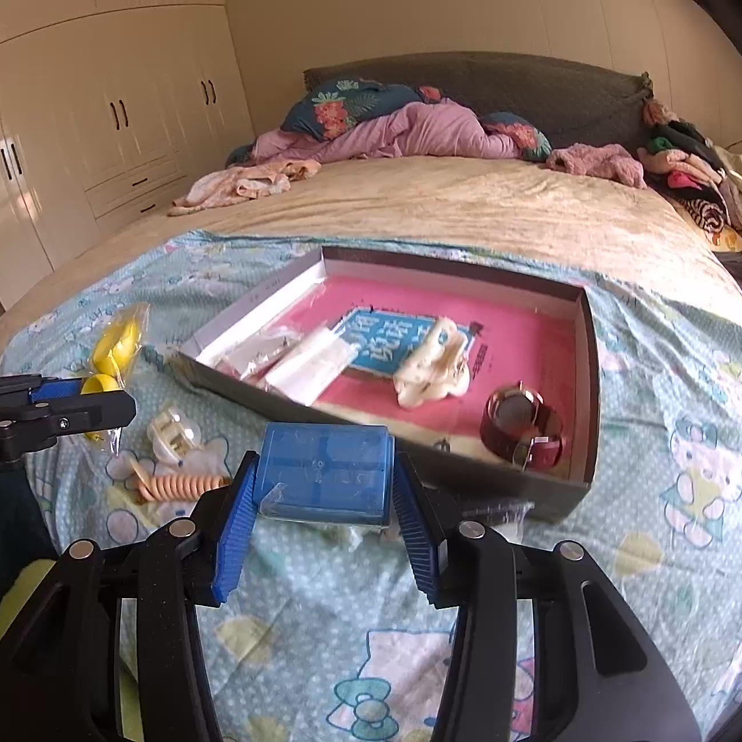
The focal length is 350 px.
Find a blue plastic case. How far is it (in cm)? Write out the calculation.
Pixel: (326, 471)
Endpoints: (257, 468), (392, 478)
Apparent size = √((392 - 257)² + (478 - 468)²) = 135 px
Real size ≈ 4.3 cm
Distance from the camera = focal length · real size / apparent size = 350 · 4.3 / 135 = 11.1 cm
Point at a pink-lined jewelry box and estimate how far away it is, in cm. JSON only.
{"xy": [586, 366], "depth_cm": 20.8}
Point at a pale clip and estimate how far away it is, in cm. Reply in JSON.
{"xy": [172, 434], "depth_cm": 22.2}
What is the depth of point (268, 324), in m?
0.35
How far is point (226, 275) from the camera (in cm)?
46.0
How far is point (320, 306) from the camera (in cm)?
36.0
